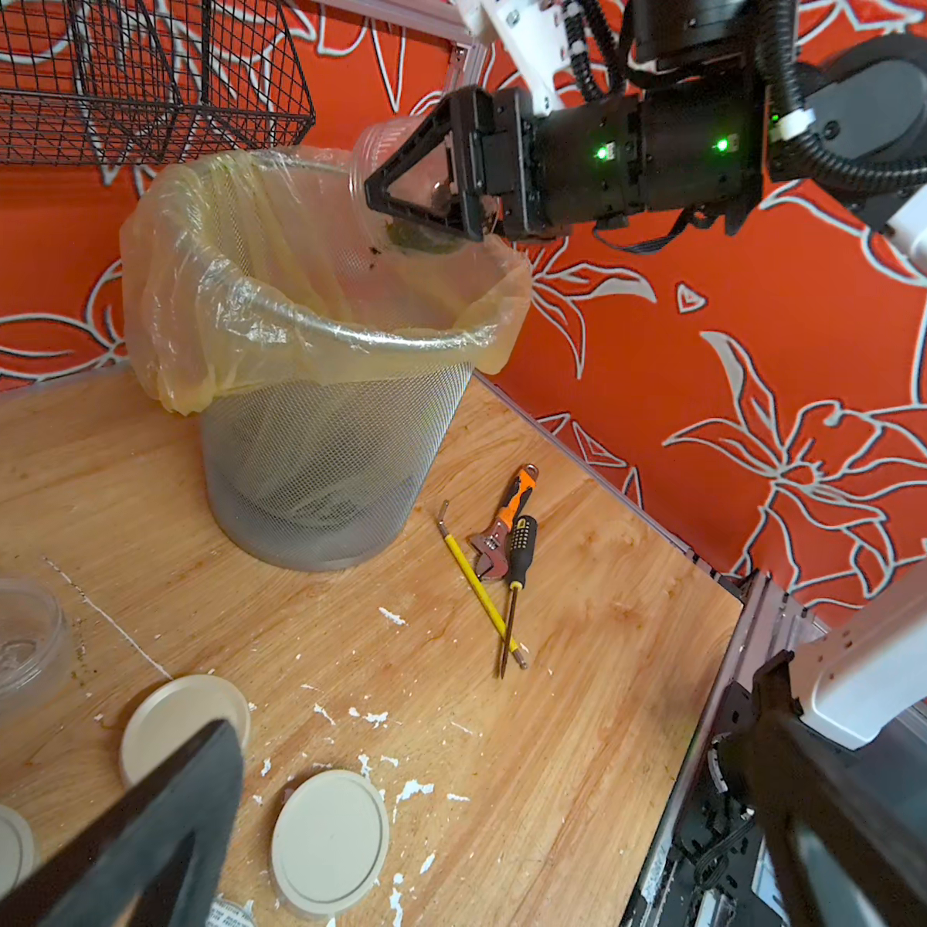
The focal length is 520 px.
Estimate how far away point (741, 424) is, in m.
0.717
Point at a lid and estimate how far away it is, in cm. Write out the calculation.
Pixel: (331, 838)
Edge pixels: (276, 826), (383, 861)
Size in the image = √((383 - 276)² + (861 - 826)²) = 113 px
Physical size ≈ 7.9 cm
Distance = focal length × physical size / size in the image = 520 × 7.9 / 113 = 36.4 cm
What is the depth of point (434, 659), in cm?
49.7
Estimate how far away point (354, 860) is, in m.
0.366
